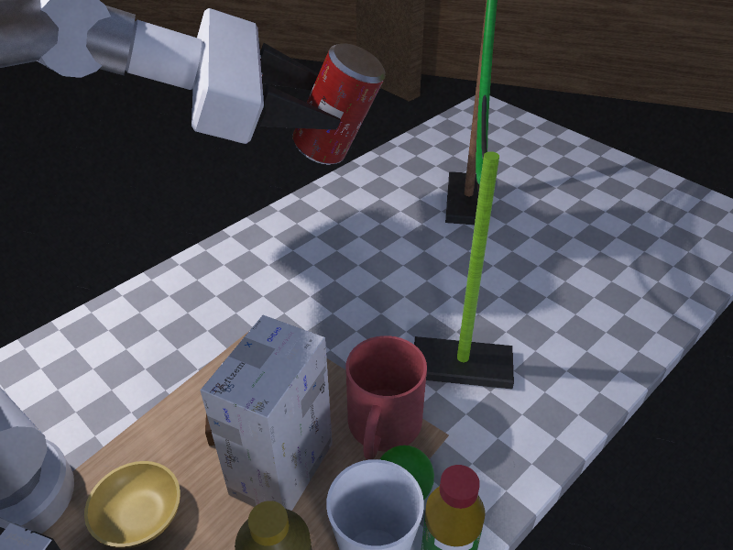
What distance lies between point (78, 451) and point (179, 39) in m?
0.43

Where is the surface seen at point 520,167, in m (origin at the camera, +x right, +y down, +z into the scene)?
(0.250, -0.175, 1.090)

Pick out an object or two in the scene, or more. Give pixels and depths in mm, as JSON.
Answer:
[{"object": "bowl", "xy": [132, 504], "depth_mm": 651}, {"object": "bottle", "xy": [454, 511], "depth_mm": 519}, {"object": "mug", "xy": [385, 377], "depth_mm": 739}, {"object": "can", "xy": [341, 99], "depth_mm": 712}]

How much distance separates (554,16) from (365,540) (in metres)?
2.50

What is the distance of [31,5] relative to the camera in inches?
22.69

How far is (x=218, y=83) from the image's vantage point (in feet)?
2.09

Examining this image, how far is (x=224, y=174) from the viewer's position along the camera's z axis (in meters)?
2.38

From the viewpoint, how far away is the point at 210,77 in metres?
0.64

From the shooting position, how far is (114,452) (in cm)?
69.9

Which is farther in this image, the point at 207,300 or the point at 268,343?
the point at 207,300

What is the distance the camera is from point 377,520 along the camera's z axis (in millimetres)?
623

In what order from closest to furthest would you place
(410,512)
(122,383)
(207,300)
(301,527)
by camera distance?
(301,527)
(410,512)
(122,383)
(207,300)

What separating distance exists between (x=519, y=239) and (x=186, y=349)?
478mm

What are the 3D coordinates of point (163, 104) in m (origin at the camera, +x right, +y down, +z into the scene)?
(-0.834, -0.698, 2.761)

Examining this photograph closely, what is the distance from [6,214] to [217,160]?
0.72m

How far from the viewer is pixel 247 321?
0.84 m

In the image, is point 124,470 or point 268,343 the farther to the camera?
point 124,470

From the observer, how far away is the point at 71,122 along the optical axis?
8.723ft
